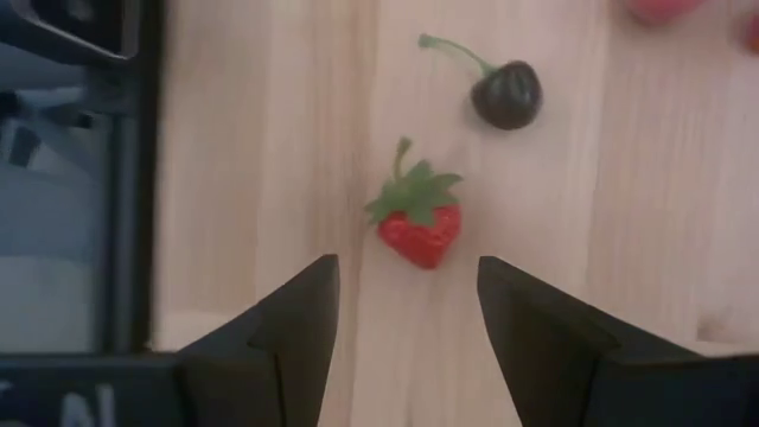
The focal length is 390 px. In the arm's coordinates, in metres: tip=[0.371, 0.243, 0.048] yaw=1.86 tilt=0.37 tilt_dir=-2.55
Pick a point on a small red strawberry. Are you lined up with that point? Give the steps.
Small red strawberry: at (415, 211)
Going straight down, the gripper lands at: (418, 261)
Offset right in the image: about -0.001 m
Offset up in the image: about 0.018 m
Image right, in the arm's axes = (cos(yaw), sin(yaw)) = (cos(1.86), sin(1.86)) = (-0.285, 0.958)
Image up, in the arm's axes = (-sin(yaw), cos(yaw)) = (-0.958, -0.285)
Move = offset right * image right + offset up * image up = -0.001 * (-0.285, 0.958) + 0.018 * (-0.958, -0.285) = (-0.017, -0.006) m
Goal = tip + move = (0.371, 0.243) + (-0.017, -0.006) = (0.354, 0.237) m
Distance to move = sqrt((-0.017)^2 + (-0.006)^2) = 0.018 m
Lined up (within 0.02 m)? 0.018 < 0.02, so yes
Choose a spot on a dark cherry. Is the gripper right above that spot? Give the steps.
Dark cherry: at (506, 93)
Going straight down, the gripper lands at: (418, 261)
Offset right in the image: about 0.033 m
Offset up in the image: about 0.061 m
Image right, in the arm's axes = (cos(yaw), sin(yaw)) = (cos(1.86), sin(1.86)) = (-0.285, 0.958)
Image up, in the arm's axes = (-sin(yaw), cos(yaw)) = (-0.958, -0.285)
Move = offset right * image right + offset up * image up = 0.033 * (-0.285, 0.958) + 0.061 * (-0.958, -0.285) = (-0.068, 0.014) m
Goal = tip + move = (0.371, 0.243) + (-0.068, 0.014) = (0.303, 0.257) m
Distance to move = sqrt((-0.068)^2 + 0.014^2) = 0.069 m
Lined up (within 0.02 m)? 0.069 >= 0.02, so no
